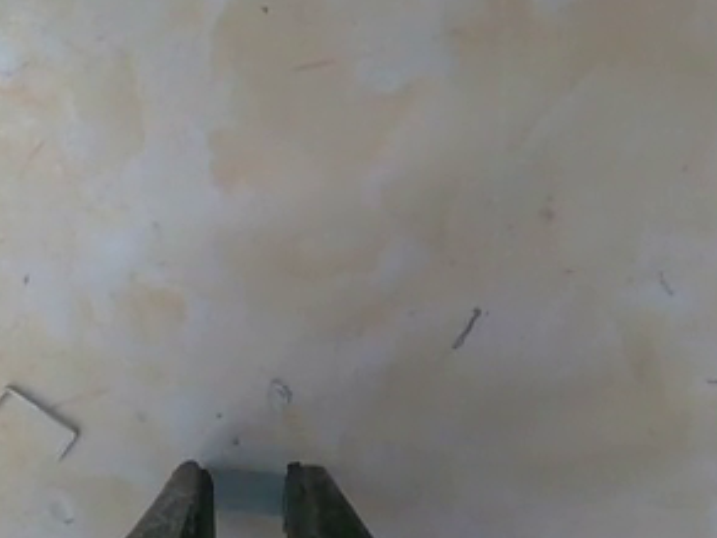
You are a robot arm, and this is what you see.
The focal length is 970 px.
Which of pixel (570, 534) and pixel (195, 52) is at the greater distance from the camera? Answer: pixel (570, 534)
Let me know the depth of pixel (310, 391). Answer: 14.9 centimeters
Find the distance between pixel (553, 495) and pixel (570, 534). Answer: 0.8 centimeters
Which of pixel (187, 526) and pixel (450, 293) is the camera farther from? Answer: pixel (450, 293)
What's the straight distance from pixel (310, 391) over to pixel (84, 261)? Answer: 4.0 centimeters
Which has more distance from the camera: pixel (84, 261) or pixel (553, 495)? Answer: pixel (553, 495)
how far between pixel (450, 293) and pixel (187, 526) Answer: 5.8 centimeters
